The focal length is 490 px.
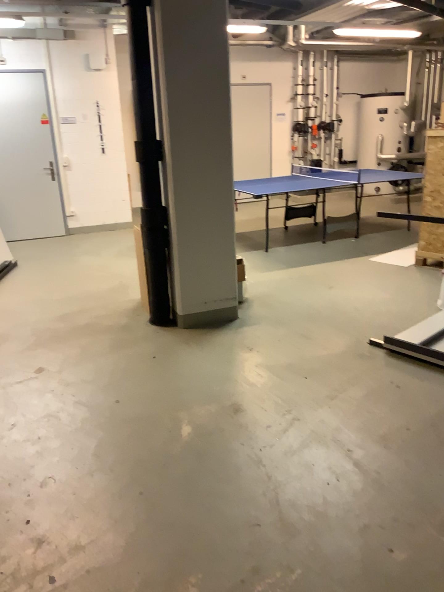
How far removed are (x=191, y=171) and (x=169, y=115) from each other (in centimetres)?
41

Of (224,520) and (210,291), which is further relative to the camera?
(210,291)

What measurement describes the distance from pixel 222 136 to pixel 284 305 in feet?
5.12

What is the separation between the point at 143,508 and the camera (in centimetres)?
206

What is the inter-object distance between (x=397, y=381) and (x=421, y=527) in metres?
1.18

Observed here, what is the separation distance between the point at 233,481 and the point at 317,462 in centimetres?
41

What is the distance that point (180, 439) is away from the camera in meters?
2.51

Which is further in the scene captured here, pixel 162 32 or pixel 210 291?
pixel 210 291

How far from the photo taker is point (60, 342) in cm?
371

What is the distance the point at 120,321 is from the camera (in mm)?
4059

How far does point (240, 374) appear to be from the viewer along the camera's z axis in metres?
3.14

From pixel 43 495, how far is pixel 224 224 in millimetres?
2279

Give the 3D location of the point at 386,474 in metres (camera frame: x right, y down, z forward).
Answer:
(0.74, 0.83, 2.21)

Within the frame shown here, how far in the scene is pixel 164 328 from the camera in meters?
3.90

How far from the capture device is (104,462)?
7.73 ft

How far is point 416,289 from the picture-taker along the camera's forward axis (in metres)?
4.59

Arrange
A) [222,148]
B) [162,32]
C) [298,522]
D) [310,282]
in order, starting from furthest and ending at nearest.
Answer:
1. [310,282]
2. [222,148]
3. [162,32]
4. [298,522]

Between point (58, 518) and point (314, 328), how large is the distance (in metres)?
2.35

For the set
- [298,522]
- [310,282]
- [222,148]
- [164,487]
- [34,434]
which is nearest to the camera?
[298,522]

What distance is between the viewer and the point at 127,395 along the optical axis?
2.94 m

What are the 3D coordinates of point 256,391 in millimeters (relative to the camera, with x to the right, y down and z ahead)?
(213, 605, 2943)

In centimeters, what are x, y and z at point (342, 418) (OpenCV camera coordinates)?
(65, 69, 263)

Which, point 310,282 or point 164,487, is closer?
point 164,487
